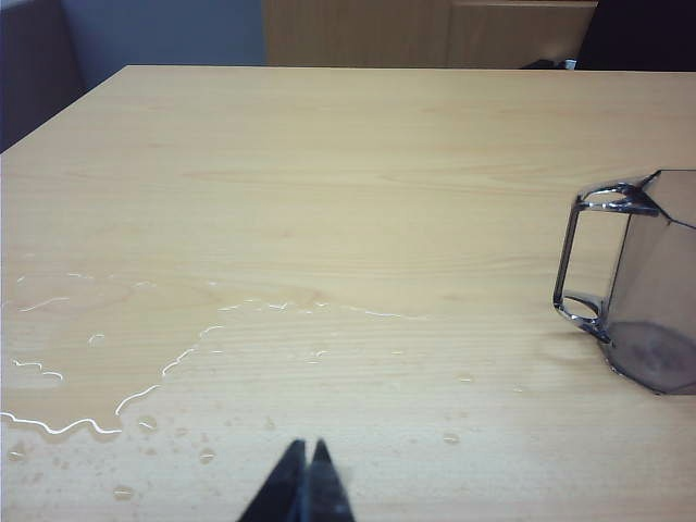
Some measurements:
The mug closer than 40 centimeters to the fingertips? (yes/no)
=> Yes
